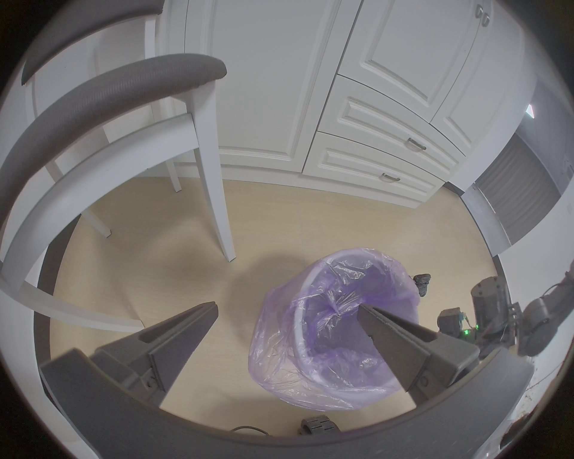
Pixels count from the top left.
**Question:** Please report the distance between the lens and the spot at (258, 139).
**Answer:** 460mm

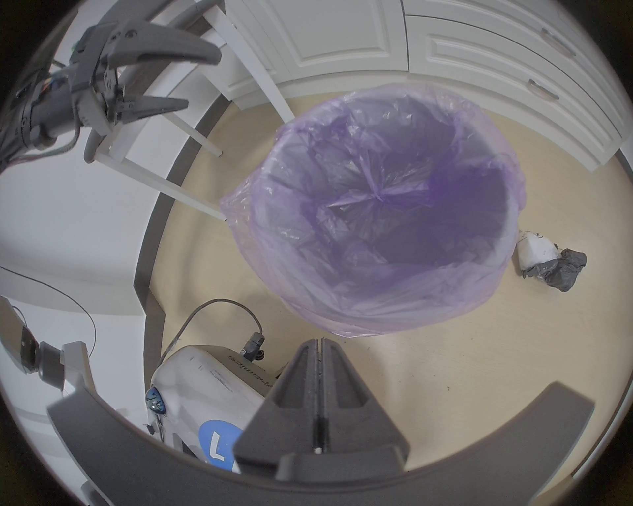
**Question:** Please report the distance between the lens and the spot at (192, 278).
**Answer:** 552mm

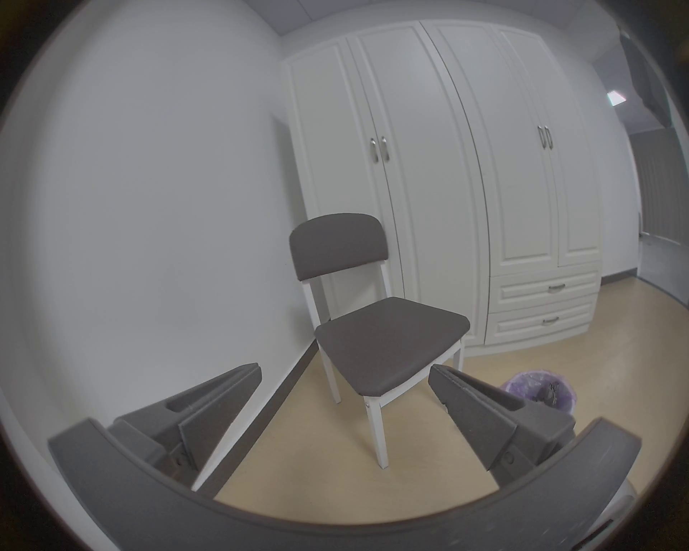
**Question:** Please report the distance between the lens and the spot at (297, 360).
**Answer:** 982mm

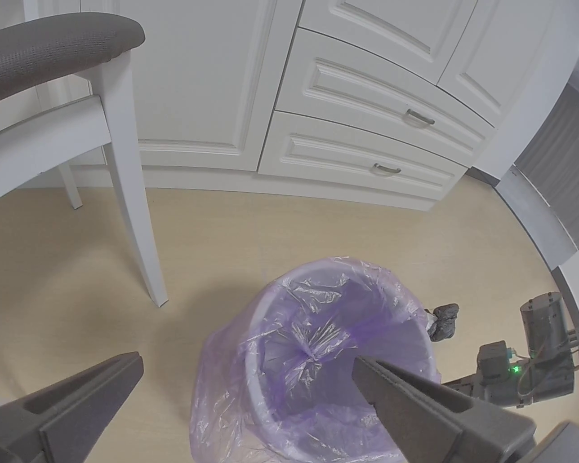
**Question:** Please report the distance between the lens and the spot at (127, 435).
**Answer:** 229mm

